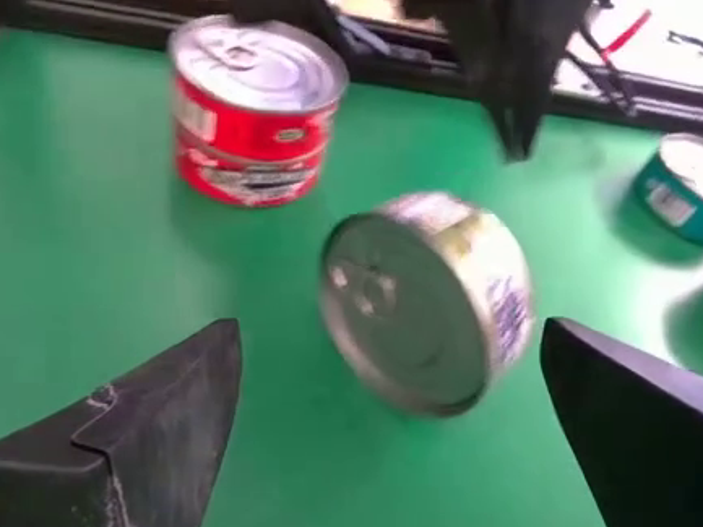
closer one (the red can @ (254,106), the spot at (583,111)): the red can @ (254,106)
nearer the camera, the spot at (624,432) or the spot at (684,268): the spot at (624,432)
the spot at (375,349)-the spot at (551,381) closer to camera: the spot at (551,381)
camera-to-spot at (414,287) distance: 18 centimetres
